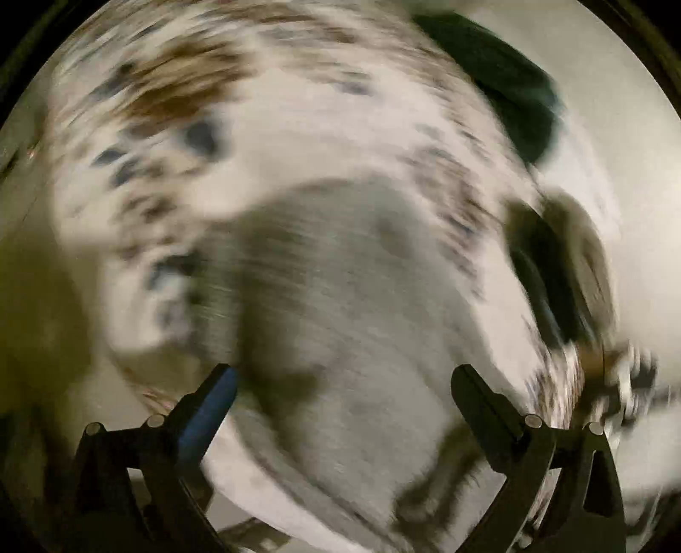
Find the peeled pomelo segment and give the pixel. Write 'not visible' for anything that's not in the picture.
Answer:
not visible
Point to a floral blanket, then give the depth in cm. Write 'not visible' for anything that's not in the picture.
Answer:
[170, 127], 16.2 cm
